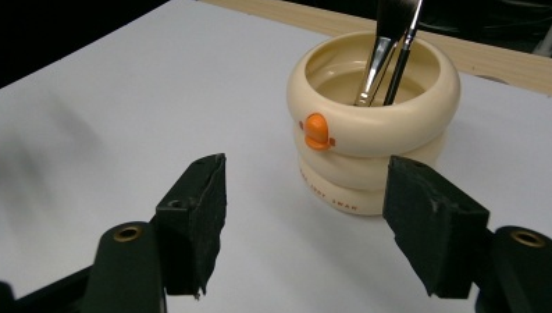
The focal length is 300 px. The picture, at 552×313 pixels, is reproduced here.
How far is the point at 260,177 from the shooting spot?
0.860 feet

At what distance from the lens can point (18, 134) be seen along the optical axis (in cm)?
37.5

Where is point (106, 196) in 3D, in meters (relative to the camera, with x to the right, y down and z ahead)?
(-0.159, 0.038, 0.282)

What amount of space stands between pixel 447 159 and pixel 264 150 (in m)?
0.153

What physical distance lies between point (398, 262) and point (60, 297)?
7.36 inches

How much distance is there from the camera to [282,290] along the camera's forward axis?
0.652 ft

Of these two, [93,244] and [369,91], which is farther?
[93,244]

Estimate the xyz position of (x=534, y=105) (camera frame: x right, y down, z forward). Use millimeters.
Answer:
(226, -45, 261)

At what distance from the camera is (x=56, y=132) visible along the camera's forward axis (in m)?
0.364

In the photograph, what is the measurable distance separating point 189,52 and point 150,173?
22.0cm

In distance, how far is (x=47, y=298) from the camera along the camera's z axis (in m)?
0.061

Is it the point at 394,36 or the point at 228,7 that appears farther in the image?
the point at 228,7

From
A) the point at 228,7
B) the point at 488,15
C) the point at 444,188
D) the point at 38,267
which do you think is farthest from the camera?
the point at 488,15

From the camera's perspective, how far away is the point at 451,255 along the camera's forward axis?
2.78 inches

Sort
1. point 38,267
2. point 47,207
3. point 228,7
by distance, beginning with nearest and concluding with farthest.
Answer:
point 38,267
point 47,207
point 228,7

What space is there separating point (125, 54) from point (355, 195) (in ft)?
1.413

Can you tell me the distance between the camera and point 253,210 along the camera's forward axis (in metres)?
0.242

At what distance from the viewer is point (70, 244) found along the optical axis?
10.04 inches

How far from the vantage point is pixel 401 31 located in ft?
0.609

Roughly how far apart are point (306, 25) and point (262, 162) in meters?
0.290

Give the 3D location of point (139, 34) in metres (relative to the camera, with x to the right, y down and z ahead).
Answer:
(-0.229, -0.206, 0.504)

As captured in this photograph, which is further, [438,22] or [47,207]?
[438,22]

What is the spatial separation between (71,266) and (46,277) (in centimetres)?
2.0
